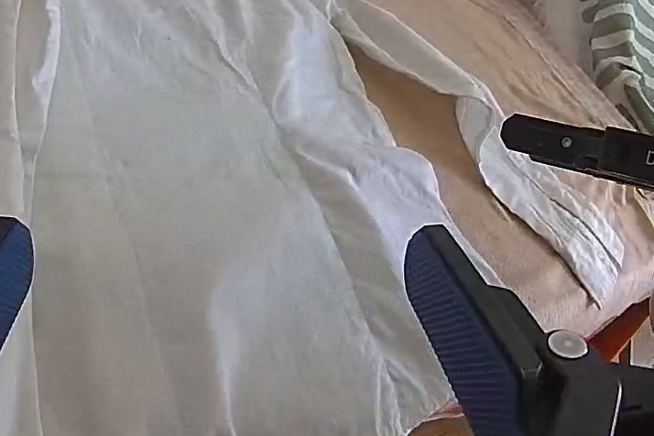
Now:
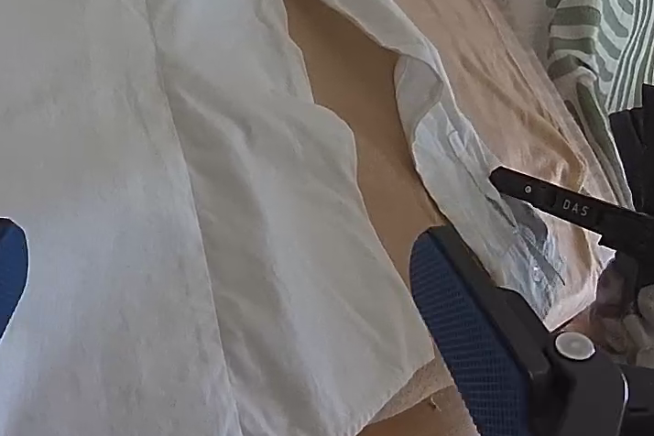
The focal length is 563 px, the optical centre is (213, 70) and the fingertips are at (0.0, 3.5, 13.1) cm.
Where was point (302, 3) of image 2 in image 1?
[372, 71]
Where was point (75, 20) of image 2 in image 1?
[215, 113]
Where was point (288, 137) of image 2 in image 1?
[383, 172]
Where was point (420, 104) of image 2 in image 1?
[480, 132]
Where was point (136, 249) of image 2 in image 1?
[296, 260]
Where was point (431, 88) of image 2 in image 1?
[486, 118]
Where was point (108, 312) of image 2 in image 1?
[286, 304]
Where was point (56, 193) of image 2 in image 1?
[238, 228]
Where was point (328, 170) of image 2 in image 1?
[417, 192]
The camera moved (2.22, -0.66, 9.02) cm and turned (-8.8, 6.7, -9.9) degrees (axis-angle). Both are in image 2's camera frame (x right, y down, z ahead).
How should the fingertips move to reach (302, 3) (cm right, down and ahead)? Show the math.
In image 1: (372, 71)
Lens distortion: small
Without the rotation = (372, 71) rotated by (8.8, -6.7, 9.9) degrees = (309, 7)
Shift in x = 309 − 302 = 7 px, too small to triangulate
Estimated depth ≈ 36.6 cm
Right of the camera = (x − centre x) × depth / focal length = (302 − 213) × 36.6 / 563 = 5.8 cm
Down from the camera = (y − centre y) × depth / focal length = (3 − 70) × 36.6 / 563 = -4.4 cm
From the fingertips = (right, down, depth) − fingertips = (5.8, -4.4, 36.6) − (0.0, 3.5, 13.1) = (5.8, -7.9, 23.5) cm
Would closing now pinch that exact spot? no
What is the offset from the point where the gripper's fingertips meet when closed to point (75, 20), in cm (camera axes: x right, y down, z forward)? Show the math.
In image 1: (215, 113)
Lens distortion: small
Without the rotation = (215, 113) rotated by (8.8, -6.7, 9.9) degrees = (149, 21)
Shift in x = 149 − 75 = 74 px
Pixels from centre = 149 − 213 = -64 px
Depth = (focal length × move right − pixels from centre × move ahead) / shift = (563 × 2.22 − (-64) × 9.02) / 74 = (1249.86 − (-577.28)) / 74 = 1827.14 / 74 = 24.7 cm
Right of the camera = (x − centre x) × depth / focal length = (75 − 213) × 24.7 / 563 = -6.1 cm
Down from the camera = (y − centre y) × depth / focal length = (20 − 70) × 24.7 / 563 = -2.2 cm
From the fingertips = (right, down, depth) − fingertips = (-6.1, -2.2, 24.7) − (0.0, 3.5, 13.1) = (-6.1, -5.7, 11.6) cm
Would closing now pinch that exact spot? no
